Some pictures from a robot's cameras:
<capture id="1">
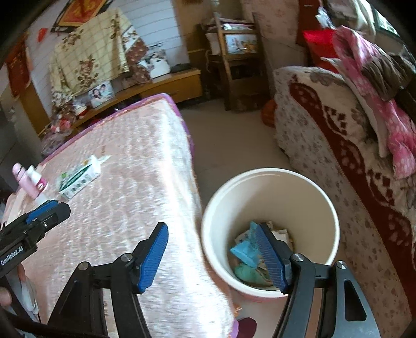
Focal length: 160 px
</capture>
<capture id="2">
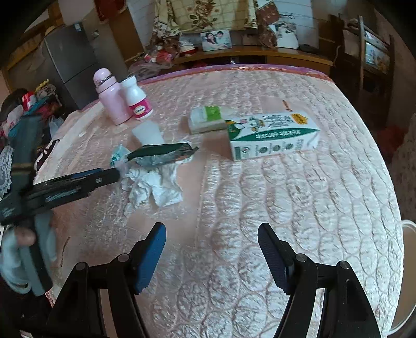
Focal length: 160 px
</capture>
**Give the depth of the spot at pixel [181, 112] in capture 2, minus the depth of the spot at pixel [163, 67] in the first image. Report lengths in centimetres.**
-90.2 cm.

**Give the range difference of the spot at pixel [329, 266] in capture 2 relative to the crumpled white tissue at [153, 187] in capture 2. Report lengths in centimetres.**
-12.2 cm.

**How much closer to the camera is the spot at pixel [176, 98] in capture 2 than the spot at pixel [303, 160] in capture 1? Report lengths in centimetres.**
27.8 cm.

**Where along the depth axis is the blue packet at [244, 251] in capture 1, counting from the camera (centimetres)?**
40.8 cm.

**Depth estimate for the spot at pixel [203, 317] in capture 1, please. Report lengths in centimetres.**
13.0 cm.

